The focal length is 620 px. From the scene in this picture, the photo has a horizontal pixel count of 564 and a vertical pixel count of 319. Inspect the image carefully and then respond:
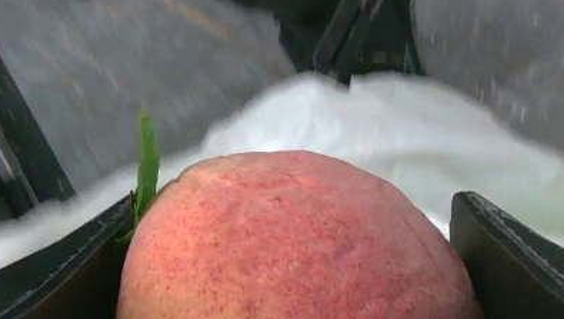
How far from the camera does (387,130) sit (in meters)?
0.31

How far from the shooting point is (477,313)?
10.9 cm

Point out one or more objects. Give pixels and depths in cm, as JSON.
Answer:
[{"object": "bag", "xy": [379, 125], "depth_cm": 31.4}]

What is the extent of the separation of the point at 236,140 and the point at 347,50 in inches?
2.99

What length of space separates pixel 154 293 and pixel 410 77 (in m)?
0.30

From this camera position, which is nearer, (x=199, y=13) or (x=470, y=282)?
(x=470, y=282)

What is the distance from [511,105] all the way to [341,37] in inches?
7.28

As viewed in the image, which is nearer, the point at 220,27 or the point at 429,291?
the point at 429,291

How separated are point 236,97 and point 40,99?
6.61 inches

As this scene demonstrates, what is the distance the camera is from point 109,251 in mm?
114

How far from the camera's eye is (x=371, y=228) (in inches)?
4.09

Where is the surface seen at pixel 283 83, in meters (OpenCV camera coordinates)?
(0.002, -0.059, 0.476)

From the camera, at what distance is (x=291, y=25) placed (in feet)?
1.07

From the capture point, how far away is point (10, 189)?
49.1cm

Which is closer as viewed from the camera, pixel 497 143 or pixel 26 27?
pixel 497 143

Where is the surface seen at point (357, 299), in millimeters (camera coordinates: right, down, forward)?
(12, 21, 94)

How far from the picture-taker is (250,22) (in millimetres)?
499

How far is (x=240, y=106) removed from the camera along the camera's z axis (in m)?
0.48
